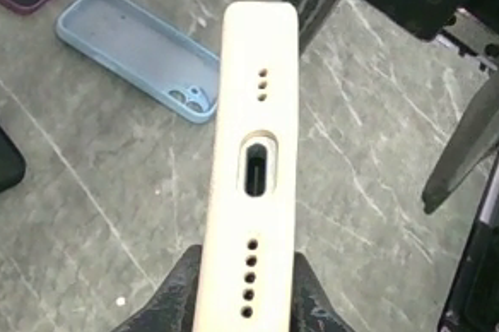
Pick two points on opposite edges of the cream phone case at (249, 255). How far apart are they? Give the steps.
Actual size ≈ 1.1 cm
Edge pixels: (204, 253), (293, 258)
Apparent size = √((293 − 204)² + (258 − 253)²) = 89 px
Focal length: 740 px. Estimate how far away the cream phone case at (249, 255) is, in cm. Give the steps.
Depth = focal length × actual size ÷ apparent size = 740 × 1.1 ÷ 89 = 9.1 cm
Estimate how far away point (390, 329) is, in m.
0.593
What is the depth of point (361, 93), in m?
0.738
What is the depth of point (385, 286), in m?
0.614
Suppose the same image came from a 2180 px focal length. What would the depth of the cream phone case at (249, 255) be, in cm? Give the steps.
Depth = focal length × actual size ÷ apparent size = 2180 × 1.1 ÷ 89 = 26.9 cm
